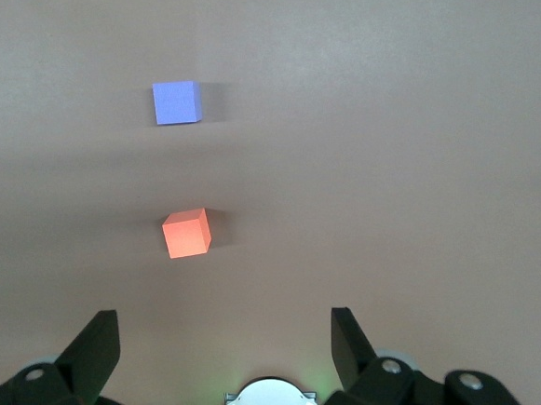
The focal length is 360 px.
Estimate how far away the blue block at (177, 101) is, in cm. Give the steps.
Physical span ≈ 5.9 cm
Edge pixels: (176, 82), (179, 123)
Span in pixels = sqrt((179 - 176)^2 + (123 - 82)^2) = 41 px
Depth = focal length * physical span / span in pixels = 360 * 5.9 / 41 = 51.8 cm
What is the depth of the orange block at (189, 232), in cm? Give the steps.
Physical span ≈ 7.4 cm
Edge pixels: (165, 237), (209, 229)
Span in pixels = sqrt((209 - 165)^2 + (237 - 229)^2) = 45 px
Depth = focal length * physical span / span in pixels = 360 * 7.4 / 45 = 59.2 cm
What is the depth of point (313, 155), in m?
0.61
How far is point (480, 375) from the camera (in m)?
0.10
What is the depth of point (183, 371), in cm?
72.6
